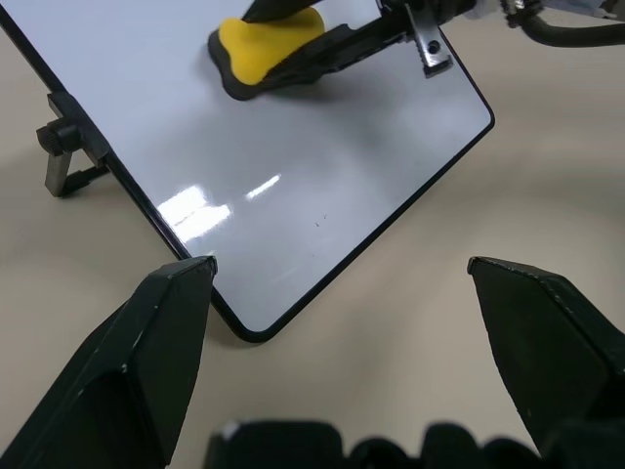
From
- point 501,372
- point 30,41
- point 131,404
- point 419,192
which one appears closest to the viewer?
point 131,404

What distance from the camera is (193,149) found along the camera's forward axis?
18.6 cm

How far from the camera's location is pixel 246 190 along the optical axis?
19.4 cm

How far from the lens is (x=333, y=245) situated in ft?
0.690

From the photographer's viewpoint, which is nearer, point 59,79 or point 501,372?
point 501,372

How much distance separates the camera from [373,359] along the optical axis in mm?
182

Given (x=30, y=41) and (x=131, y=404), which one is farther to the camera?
(x=30, y=41)

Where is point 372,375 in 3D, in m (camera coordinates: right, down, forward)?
(0.028, 0.064, 0.177)

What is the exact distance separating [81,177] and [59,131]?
0.105m

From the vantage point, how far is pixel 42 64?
0.162 m

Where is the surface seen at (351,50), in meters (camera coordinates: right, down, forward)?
(0.019, -0.093, 0.190)

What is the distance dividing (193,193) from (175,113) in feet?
0.135

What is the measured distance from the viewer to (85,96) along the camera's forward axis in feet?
0.549

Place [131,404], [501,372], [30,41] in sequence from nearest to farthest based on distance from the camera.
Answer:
1. [131,404]
2. [501,372]
3. [30,41]

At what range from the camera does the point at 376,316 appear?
0.198m

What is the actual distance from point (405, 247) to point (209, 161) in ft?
0.399

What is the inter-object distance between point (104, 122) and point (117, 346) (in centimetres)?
14.1

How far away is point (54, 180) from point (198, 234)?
105mm

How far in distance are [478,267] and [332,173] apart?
0.431ft

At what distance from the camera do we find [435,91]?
0.949ft

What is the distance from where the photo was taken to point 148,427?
2.54 inches

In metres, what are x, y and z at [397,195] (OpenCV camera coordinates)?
(0.054, -0.026, 0.243)
